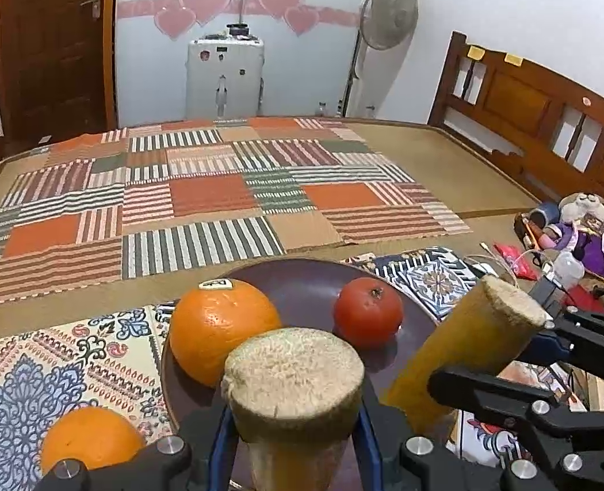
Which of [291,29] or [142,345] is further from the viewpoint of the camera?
[291,29]

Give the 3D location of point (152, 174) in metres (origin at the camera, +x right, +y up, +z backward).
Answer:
(-0.369, 0.184, -0.818)

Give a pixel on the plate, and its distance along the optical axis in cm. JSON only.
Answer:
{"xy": [308, 280], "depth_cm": 28.0}

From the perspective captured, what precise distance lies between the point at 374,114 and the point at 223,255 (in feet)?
5.98

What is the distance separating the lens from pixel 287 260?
0.29 meters

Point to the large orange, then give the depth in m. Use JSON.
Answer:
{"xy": [223, 323], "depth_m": 0.180}

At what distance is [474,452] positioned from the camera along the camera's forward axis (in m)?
0.19

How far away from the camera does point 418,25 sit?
1.58 meters

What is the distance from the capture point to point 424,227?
2.595 ft

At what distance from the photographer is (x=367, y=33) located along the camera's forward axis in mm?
1504

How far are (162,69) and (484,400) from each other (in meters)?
2.06

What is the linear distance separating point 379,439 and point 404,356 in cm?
17.5

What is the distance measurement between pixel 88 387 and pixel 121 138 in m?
1.03

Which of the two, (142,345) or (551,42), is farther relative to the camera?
(551,42)

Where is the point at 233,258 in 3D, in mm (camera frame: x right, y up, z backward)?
(-118, -21, -605)

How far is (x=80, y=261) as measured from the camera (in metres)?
0.55

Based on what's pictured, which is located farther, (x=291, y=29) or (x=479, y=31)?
(x=291, y=29)

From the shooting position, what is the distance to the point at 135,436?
5.65 inches

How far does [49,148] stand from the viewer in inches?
36.65
